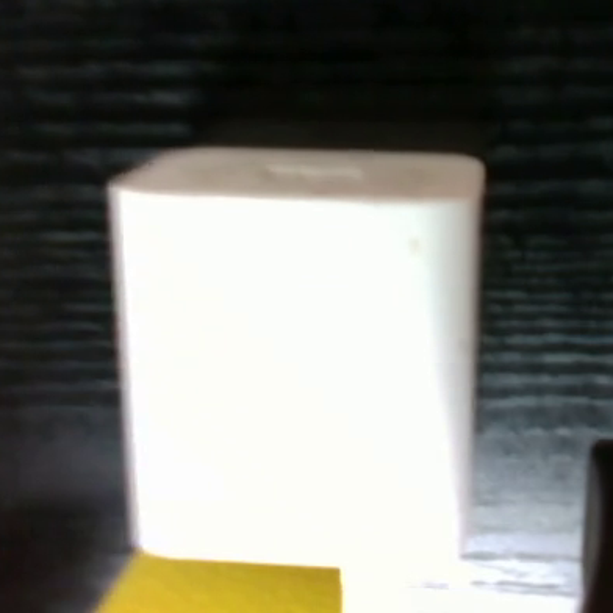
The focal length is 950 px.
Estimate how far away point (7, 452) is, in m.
0.155
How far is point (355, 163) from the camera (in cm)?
12.7
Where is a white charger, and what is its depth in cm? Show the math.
Location: (296, 288)
Opposite edges: (284, 563), (298, 150)
Span in the image = sqrt((298 - 284)**2 + (563 - 150)**2) = 413 px
Physical span ~ 5.5 cm
Depth = focal length * physical span / span in the image = 950 * 5.5 / 413 = 12.7 cm
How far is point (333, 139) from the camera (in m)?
0.136
